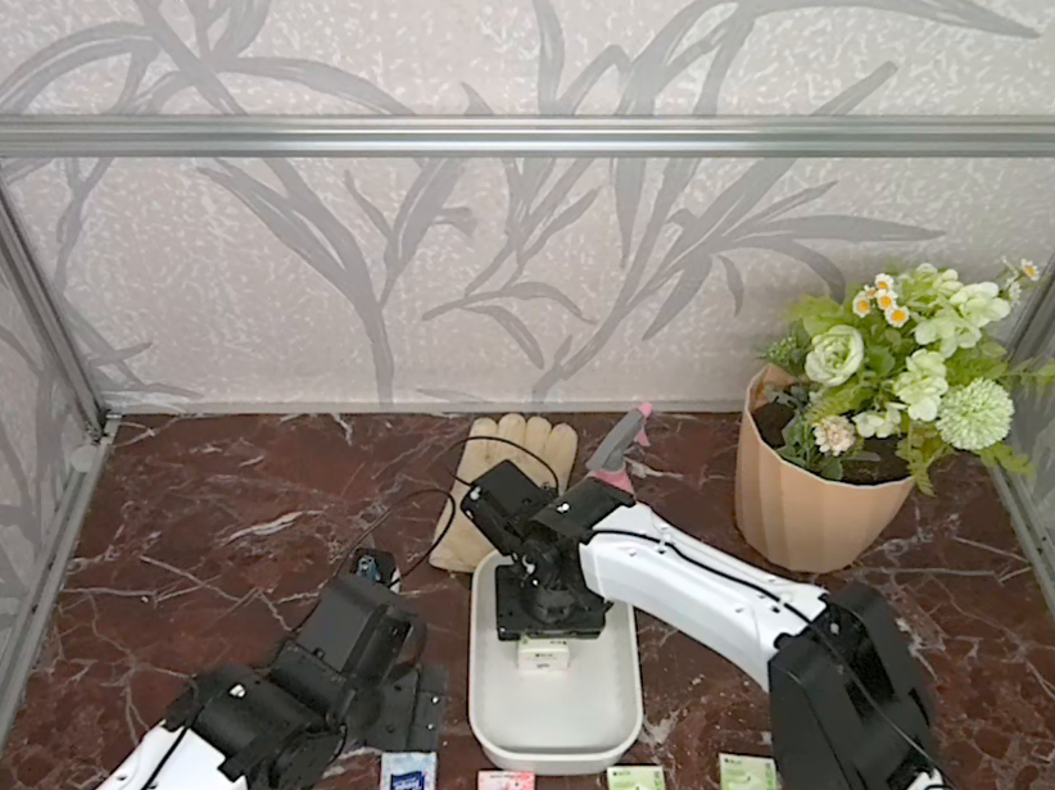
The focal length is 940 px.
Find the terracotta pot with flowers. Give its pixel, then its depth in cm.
(869, 391), 87.5 cm
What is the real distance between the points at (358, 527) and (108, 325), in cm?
40.1
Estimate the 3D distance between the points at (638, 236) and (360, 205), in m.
0.316
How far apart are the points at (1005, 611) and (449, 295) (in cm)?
72.9
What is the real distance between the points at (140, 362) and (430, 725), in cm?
72.3
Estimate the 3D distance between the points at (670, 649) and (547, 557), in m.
0.350
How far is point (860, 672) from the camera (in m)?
0.624
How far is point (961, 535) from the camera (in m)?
1.105
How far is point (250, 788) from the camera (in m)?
0.528
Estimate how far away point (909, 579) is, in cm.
106.5
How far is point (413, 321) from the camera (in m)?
1.173
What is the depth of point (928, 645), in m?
1.011
